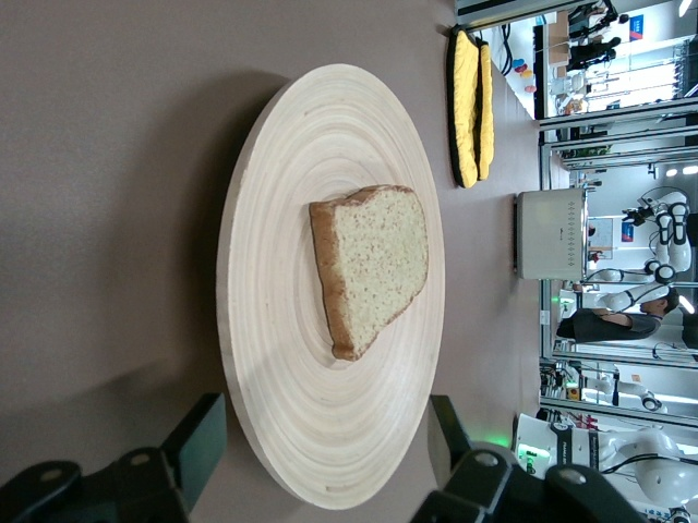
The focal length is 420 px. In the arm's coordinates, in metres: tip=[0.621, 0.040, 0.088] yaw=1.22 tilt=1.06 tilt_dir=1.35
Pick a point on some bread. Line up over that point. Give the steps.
Bread: pixel (369, 234)
Where the gripper would land: (236, 408)
Error right in the image ≈ 0.144 m
Error up in the image ≈ 0.090 m
Image right, in the arm's axes = (cos(yaw), sin(yaw)) = (cos(1.22), sin(1.22)) = (0.344, 0.939)
Image up, in the arm's axes = (-sin(yaw), cos(yaw)) = (-0.939, 0.344)
Move = error right × image right + error up × image up = 0.144 × (0.344, 0.939) + 0.090 × (-0.939, 0.344) = (-0.035, 0.166) m
New position = tip + move = (0.621, 0.040) + (-0.035, 0.166) = (0.586, 0.206) m
Length of the move = √((-0.035)² + 0.166²) = 0.170 m
Lined up to begin with (within 0.02 m)? 0.170 ≥ 0.02, so no
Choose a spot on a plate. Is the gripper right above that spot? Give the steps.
Plate: pixel (331, 424)
Where the gripper would land: (236, 408)
Error right in the image ≈ 0.107 m
Error up in the image ≈ -0.043 m
Image right, in the arm's axes = (cos(yaw), sin(yaw)) = (cos(1.22), sin(1.22)) = (0.344, 0.939)
Image up, in the arm's axes = (-sin(yaw), cos(yaw)) = (-0.939, 0.344)
Move = error right × image right + error up × image up = 0.107 × (0.344, 0.939) + (-0.043) × (-0.939, 0.344) = (0.077, 0.086) m
New position = tip + move = (0.621, 0.040) + (0.077, 0.086) = (0.698, 0.126) m
Length of the move = √(0.077² + 0.086²) = 0.115 m
Lined up (within 0.02 m)? 0.115 ≥ 0.02, so no
